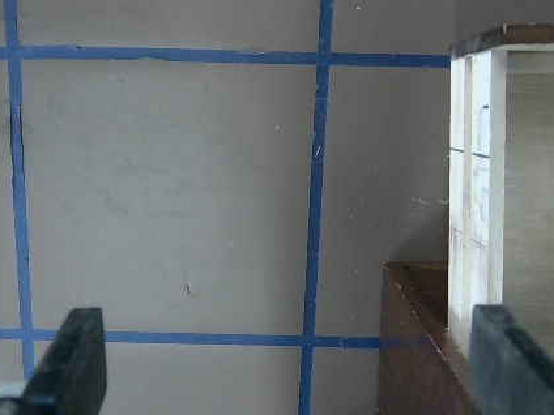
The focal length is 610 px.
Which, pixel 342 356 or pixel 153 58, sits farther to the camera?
pixel 342 356

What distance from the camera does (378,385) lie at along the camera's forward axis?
0.54 m

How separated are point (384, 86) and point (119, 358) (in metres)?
0.32

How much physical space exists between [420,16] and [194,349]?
327mm

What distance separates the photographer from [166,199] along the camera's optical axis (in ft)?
1.61

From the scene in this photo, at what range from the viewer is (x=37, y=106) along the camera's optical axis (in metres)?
0.46

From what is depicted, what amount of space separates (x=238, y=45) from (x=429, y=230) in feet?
0.70

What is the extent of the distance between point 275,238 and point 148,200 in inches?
4.23

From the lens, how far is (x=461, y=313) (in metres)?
0.37

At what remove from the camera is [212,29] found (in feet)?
1.50

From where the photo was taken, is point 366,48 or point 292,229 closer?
point 366,48

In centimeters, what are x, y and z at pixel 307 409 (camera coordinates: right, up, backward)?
(2.6, -17.5, -54.6)

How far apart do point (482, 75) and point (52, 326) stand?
0.39 m

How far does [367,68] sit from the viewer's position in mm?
470

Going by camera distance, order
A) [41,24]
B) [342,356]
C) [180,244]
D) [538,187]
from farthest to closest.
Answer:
[342,356]
[180,244]
[41,24]
[538,187]

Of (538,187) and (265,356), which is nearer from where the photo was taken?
(538,187)

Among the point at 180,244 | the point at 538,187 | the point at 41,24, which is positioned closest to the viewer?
the point at 538,187

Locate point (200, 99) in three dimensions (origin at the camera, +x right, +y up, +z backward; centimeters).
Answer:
(-6.0, 8.4, -47.0)

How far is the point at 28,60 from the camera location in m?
0.46

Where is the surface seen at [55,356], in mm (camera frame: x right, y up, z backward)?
(-44, -29, -120)

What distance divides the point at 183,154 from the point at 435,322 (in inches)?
8.81

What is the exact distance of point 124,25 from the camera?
451mm

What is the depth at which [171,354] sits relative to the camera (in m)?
0.53
